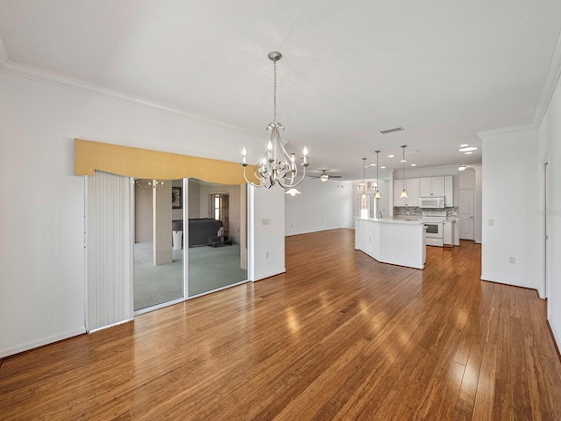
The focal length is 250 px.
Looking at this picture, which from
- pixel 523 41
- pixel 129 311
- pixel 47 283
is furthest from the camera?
pixel 129 311

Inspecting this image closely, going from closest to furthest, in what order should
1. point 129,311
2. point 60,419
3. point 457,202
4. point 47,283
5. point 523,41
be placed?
1. point 60,419
2. point 523,41
3. point 47,283
4. point 129,311
5. point 457,202

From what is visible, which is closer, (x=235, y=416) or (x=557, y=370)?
(x=235, y=416)

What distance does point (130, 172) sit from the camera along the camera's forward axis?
3.10 meters

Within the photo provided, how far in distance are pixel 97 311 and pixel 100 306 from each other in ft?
0.21

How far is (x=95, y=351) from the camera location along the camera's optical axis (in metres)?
2.50

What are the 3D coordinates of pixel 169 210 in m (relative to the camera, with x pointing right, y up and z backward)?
(-1.66, 0.00, -3.67)

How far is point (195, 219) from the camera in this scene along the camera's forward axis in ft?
12.9

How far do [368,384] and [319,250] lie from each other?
5832 millimetres

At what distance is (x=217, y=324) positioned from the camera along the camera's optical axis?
3052 millimetres

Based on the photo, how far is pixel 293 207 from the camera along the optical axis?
11.2 m

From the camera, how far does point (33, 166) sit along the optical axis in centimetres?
254

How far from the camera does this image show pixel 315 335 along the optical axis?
279 centimetres

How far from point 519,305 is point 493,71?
3.25 metres

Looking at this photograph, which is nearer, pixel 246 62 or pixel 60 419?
pixel 60 419

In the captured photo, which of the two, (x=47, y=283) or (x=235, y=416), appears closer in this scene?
(x=235, y=416)

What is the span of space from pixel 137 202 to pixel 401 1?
11.4ft

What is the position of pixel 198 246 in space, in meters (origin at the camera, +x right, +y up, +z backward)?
(-1.35, -0.59, -3.98)

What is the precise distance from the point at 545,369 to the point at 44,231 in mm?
5038

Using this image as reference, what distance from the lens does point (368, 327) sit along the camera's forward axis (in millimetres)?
2964

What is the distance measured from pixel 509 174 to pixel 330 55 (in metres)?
4.27

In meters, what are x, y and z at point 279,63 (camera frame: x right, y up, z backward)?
(-0.01, 1.43, -2.41)

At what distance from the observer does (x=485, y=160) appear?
4.69 metres
